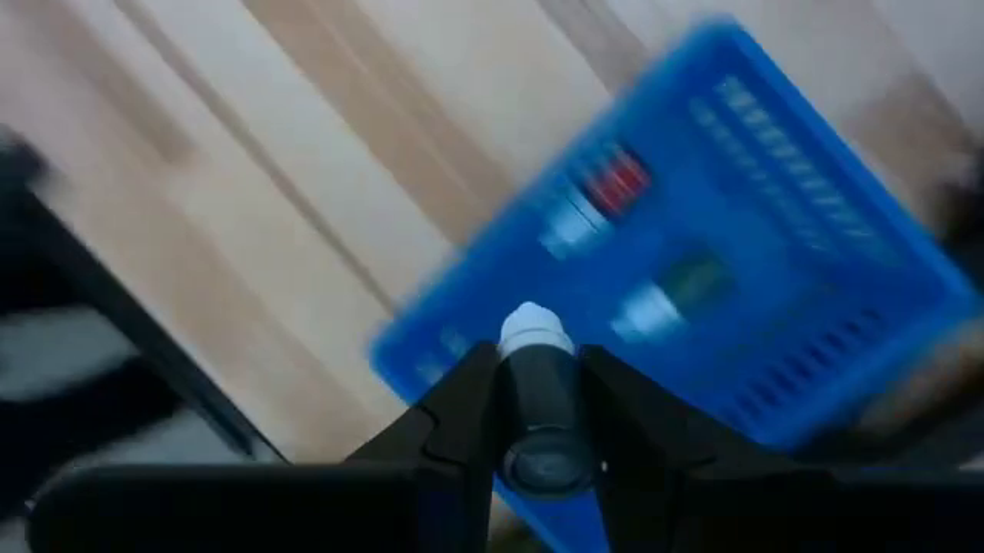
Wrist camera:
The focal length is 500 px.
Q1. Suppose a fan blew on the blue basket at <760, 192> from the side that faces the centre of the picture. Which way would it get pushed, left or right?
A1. Right

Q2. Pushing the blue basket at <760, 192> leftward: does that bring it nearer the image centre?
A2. Yes

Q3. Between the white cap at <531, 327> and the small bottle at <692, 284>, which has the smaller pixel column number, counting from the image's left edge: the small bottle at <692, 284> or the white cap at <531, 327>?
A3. The white cap

